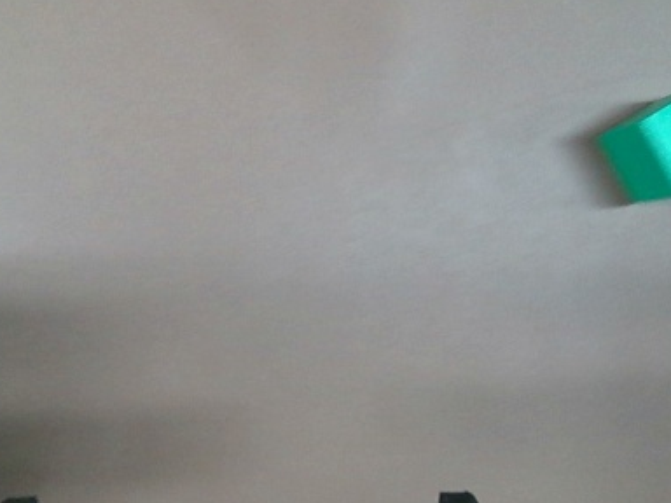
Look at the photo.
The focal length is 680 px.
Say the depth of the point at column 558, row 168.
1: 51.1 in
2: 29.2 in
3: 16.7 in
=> 3
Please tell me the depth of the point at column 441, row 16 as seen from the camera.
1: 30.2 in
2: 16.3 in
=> 2
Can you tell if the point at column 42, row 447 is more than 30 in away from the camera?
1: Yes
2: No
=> 2
